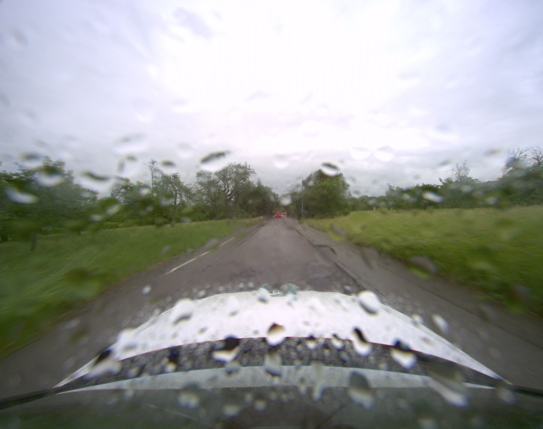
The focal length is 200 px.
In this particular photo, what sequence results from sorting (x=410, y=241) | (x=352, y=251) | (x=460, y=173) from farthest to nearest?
1. (x=460, y=173)
2. (x=352, y=251)
3. (x=410, y=241)

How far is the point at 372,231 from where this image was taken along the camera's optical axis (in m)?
8.06

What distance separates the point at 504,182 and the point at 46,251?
121 feet

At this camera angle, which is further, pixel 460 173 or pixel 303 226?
pixel 460 173

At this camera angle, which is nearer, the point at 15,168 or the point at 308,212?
the point at 15,168

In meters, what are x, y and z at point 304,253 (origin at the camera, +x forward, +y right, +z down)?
(7.80, 1.10, 1.53)

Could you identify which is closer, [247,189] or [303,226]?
[303,226]

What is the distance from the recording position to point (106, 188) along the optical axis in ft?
61.0

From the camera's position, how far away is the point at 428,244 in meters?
4.82

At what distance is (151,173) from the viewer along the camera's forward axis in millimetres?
21351

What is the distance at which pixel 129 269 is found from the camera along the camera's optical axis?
5.62 metres

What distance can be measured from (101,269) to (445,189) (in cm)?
3944

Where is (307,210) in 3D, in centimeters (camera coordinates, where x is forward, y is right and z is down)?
(3630, 571, -56)

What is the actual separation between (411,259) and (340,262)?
1.76 metres

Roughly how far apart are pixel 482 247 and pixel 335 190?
2167cm

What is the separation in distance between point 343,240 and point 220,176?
2858 centimetres

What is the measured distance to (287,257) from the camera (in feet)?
23.6

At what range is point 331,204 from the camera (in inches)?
1112

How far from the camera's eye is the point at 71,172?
8.27 metres

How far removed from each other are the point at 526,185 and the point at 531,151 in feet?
11.3

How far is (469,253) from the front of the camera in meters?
4.01

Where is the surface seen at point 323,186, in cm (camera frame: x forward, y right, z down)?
(2578, 606, -330)

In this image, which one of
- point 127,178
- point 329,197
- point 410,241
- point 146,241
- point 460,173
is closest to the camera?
point 410,241
